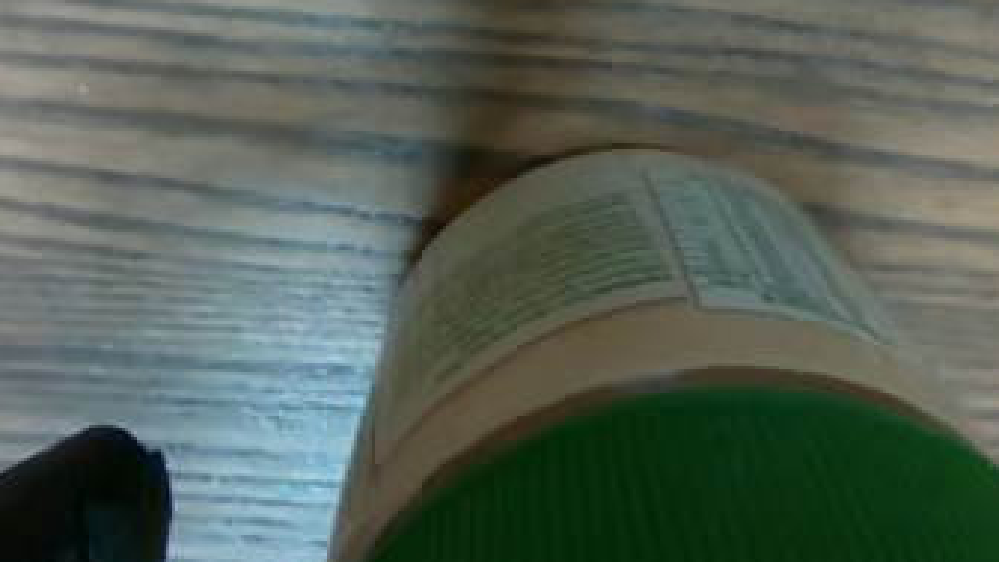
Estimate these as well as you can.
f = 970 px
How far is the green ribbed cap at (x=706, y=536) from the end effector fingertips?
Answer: My estimate: 3.2 centimeters.
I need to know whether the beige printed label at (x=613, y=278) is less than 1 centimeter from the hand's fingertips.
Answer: No
